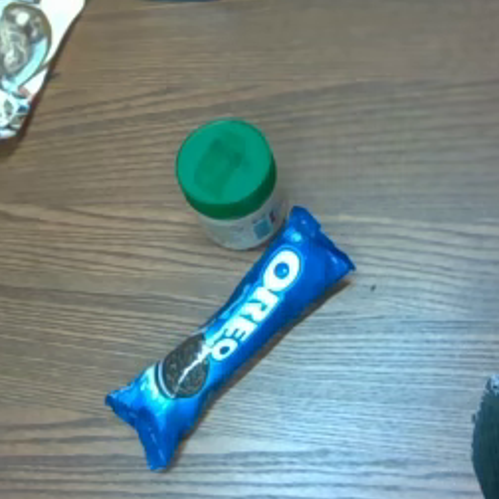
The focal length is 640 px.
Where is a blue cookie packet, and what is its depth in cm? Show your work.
Position in the image: (299, 268)
Edges: (137, 429), (328, 239)
Size in the image = √((328 - 137)² + (429 - 239)²) = 269 px
Actual size ≈ 17.8 cm
Depth = focal length · actual size / size in the image = 640 · 17.8 / 269 = 42.3 cm
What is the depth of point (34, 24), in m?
0.631
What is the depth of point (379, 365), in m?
0.420
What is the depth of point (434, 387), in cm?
40.6
